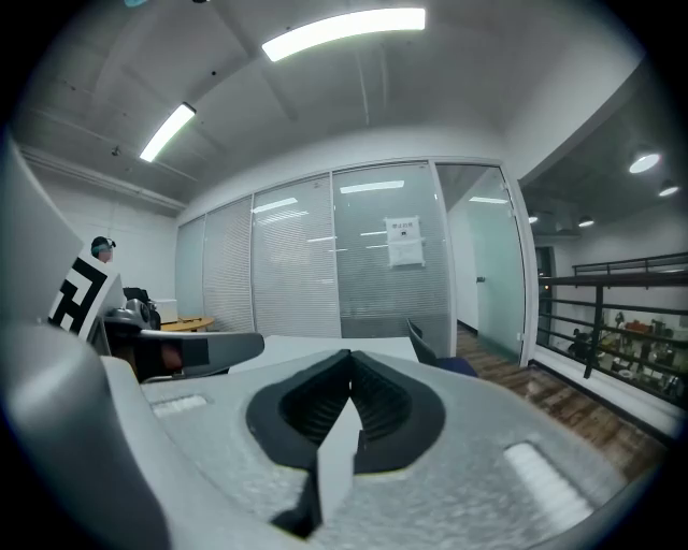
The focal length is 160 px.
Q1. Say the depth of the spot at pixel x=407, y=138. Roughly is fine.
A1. 155 centimetres

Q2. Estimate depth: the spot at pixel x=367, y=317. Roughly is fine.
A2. 156 centimetres

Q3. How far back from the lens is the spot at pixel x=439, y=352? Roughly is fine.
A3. 139 centimetres

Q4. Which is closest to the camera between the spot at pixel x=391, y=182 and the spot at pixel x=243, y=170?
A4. the spot at pixel x=391, y=182

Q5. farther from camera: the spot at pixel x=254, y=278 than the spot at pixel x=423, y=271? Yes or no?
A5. yes

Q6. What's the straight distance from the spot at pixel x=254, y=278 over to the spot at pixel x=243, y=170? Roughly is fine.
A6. 171 centimetres

